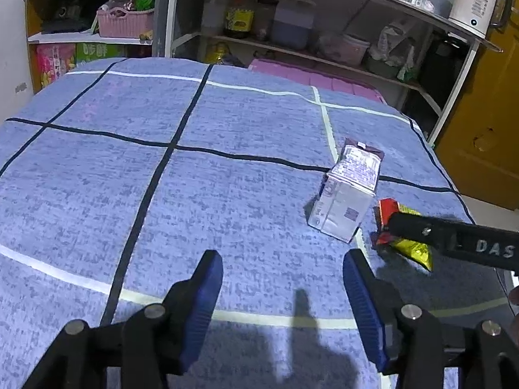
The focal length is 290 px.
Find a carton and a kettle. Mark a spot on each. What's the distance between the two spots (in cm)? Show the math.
Carton: pixel (348, 194), depth: about 19.2 cm
Kettle: pixel (478, 2), depth: about 60.9 cm
Offset in the image plane: about 82.1 cm
Depth offset = 60.9 - 19.2 = 41.7 cm
Distance = sqrt(offset in the image plane^2 + depth offset^2) = sqrt(82.1^2 + 41.7^2) = 92.1 cm
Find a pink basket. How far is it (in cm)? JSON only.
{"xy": [125, 20], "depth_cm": 72.6}
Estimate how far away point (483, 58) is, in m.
0.838
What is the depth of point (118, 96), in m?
0.310
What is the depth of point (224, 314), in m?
0.155
